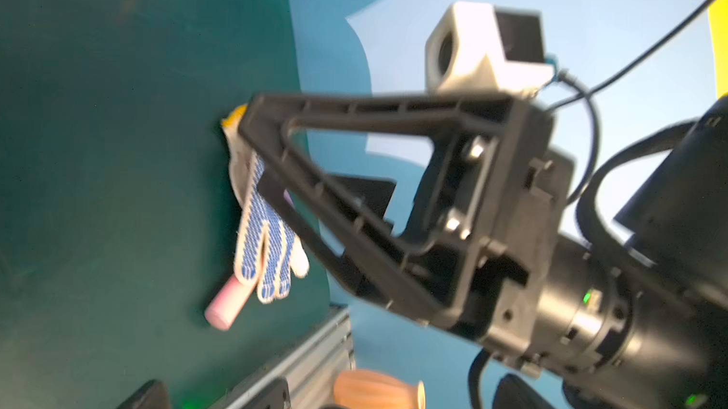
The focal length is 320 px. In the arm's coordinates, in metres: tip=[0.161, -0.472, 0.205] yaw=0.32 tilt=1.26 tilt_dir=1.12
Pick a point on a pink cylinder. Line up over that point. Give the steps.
Pink cylinder: at (226, 304)
Where the gripper would land: (4, 343)
Error right in the picture: about 0.144 m
Error up in the picture: about 0.017 m
Picture right, in the arm's axes = (cos(yaw), sin(yaw)) = (cos(0.32), sin(0.32)) = (0.949, 0.315)
Picture up, in the arm's axes = (-sin(yaw), cos(yaw)) = (-0.315, 0.949)
Move = error right * picture right + error up * picture up = 0.144 * (0.949, 0.315) + 0.017 * (-0.315, 0.949) = (0.131, 0.061) m
Target = tip + move = (0.161, -0.472) + (0.131, 0.061) = (0.292, -0.411) m
Distance to move = sqrt(0.131^2 + 0.061^2) = 0.145 m
Lined up before the move (within 0.02 m)? 0.145 >= 0.02, so no
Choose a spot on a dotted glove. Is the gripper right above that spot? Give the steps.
Dotted glove: at (266, 234)
Where the gripper would land: (4, 343)
Error right in the picture: about 0.173 m
Error up in the picture: about 0.079 m
Picture right, in the arm's axes = (cos(yaw), sin(yaw)) = (cos(0.32), sin(0.32)) = (0.949, 0.315)
Picture up, in the arm's axes = (-sin(yaw), cos(yaw)) = (-0.315, 0.949)
Move = error right * picture right + error up * picture up = 0.173 * (0.949, 0.315) + 0.079 * (-0.315, 0.949) = (0.139, 0.129) m
Target = tip + move = (0.161, -0.472) + (0.139, 0.129) = (0.300, -0.343) m
Distance to move = sqrt(0.139^2 + 0.129^2) = 0.190 m
Lined up (within 0.02 m)? 0.190 >= 0.02, so no
